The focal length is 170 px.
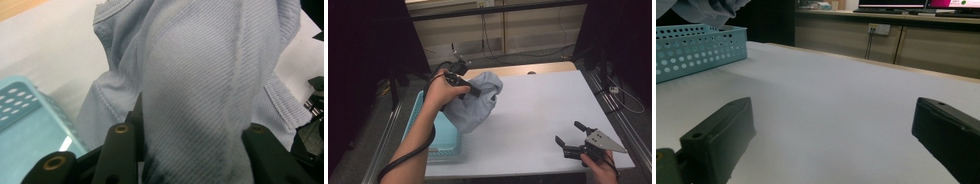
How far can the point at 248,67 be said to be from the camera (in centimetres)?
6.7

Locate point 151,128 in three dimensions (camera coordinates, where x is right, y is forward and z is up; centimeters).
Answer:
(-0.5, 7.5, -1.6)

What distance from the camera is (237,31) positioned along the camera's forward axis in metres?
0.07

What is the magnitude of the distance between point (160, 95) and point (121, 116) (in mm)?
70

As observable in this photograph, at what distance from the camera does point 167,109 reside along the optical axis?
69 millimetres

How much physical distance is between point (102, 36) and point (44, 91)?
0.21m

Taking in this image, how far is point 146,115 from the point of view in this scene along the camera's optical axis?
0.08 metres

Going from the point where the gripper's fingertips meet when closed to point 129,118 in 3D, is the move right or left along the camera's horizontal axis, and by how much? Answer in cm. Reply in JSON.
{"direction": "left", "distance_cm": 2.7}

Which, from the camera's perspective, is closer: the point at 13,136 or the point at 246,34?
the point at 246,34

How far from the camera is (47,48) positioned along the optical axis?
0.29 metres

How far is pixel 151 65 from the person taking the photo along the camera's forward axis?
0.08 m

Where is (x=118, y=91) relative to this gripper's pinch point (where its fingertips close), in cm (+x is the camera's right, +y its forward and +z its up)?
(-4.7, 3.0, 0.8)

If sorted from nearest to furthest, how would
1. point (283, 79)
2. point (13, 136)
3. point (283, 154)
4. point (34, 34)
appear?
1. point (283, 154)
2. point (13, 136)
3. point (34, 34)
4. point (283, 79)

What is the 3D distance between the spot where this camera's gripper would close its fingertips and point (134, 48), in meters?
0.05

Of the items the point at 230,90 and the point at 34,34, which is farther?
the point at 34,34

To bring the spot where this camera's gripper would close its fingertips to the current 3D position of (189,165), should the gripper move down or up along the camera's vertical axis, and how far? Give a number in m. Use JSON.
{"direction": "down", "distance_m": 0.021}

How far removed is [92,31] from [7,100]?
0.17m

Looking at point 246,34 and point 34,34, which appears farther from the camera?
point 34,34

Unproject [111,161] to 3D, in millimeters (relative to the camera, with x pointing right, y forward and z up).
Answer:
(-17, 56, -23)

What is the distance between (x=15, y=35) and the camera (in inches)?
11.04

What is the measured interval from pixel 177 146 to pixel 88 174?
3.7 cm

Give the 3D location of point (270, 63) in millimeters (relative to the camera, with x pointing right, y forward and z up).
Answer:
(52, 79, 14)

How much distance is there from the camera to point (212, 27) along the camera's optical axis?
71mm

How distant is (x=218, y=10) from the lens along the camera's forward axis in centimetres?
7.2

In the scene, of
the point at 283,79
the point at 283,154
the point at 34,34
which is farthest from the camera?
the point at 283,79

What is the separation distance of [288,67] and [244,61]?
0.44 meters

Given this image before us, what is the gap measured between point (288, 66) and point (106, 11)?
0.45m
